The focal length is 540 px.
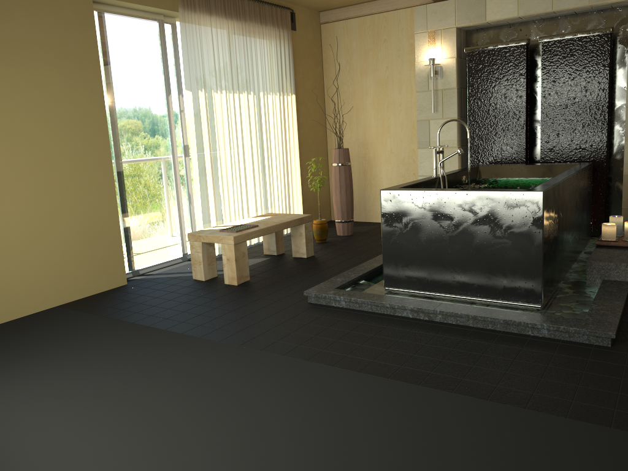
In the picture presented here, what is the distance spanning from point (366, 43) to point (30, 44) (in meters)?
3.90

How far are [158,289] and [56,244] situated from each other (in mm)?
828

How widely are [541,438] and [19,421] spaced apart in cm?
216

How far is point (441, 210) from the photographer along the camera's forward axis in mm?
3544

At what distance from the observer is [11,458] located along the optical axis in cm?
210

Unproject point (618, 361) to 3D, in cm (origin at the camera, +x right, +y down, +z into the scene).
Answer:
(146, 64, 260)

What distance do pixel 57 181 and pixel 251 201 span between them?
7.16 feet

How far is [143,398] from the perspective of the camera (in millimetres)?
2520

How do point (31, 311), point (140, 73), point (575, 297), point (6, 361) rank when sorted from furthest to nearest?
point (140, 73)
point (31, 311)
point (575, 297)
point (6, 361)

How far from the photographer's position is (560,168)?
490 cm

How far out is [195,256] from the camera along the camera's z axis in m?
4.55

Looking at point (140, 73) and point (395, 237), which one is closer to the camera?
point (395, 237)

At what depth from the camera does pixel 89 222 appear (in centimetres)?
428

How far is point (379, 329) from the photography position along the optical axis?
321 cm

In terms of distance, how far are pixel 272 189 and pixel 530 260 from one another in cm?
343

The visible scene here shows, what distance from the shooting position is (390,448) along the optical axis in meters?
2.01

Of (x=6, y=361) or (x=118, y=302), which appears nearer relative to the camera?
(x=6, y=361)

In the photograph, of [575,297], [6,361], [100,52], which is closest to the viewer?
[6,361]

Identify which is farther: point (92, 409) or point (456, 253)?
point (456, 253)

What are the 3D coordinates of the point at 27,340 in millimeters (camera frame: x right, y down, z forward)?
(-1791, 705, 3397)

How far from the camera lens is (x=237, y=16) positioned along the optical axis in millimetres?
5539

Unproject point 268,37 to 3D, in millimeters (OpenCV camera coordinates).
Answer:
(-501, -2083, 5959)

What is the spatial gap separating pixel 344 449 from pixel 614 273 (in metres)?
2.52
